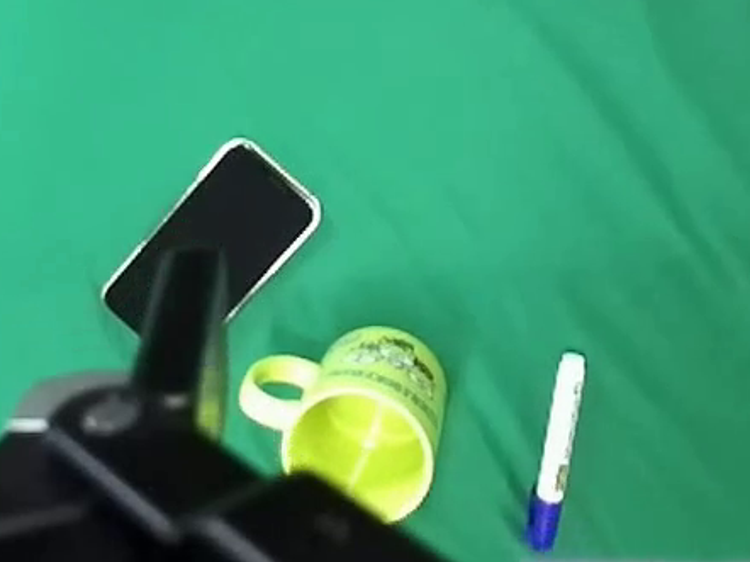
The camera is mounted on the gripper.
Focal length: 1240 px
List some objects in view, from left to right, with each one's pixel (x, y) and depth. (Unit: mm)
- smartphone: [241, 204], 771 mm
- yellow-green mug: [365, 418], 788 mm
- white marker pen: [547, 500], 778 mm

